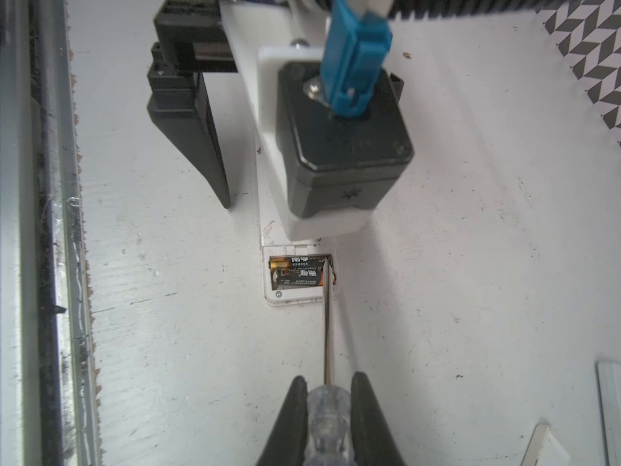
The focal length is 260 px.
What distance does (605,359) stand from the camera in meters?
0.239

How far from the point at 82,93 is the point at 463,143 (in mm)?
360

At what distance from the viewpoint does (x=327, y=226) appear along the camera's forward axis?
0.092 metres

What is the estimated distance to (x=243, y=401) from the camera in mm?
153

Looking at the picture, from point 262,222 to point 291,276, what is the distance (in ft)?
0.146

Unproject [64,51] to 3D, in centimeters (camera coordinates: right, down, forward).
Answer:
(-18.7, -12.9, 21.0)

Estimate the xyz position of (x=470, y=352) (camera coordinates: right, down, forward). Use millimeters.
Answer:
(130, 90, 204)

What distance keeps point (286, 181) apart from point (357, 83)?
0.104 ft

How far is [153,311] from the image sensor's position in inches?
6.27

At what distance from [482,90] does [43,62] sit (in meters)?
0.465

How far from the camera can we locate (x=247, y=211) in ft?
0.652

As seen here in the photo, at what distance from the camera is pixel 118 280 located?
0.527ft

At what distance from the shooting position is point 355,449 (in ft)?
0.212

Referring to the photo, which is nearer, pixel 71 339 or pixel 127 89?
pixel 71 339

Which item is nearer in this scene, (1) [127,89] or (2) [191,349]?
(2) [191,349]

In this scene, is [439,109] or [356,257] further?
[439,109]

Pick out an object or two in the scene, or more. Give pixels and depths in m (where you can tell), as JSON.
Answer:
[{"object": "metal rail", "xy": [43, 242], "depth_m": 0.160}, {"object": "screwdriver", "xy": [327, 323]}]

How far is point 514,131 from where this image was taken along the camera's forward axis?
1.123ft
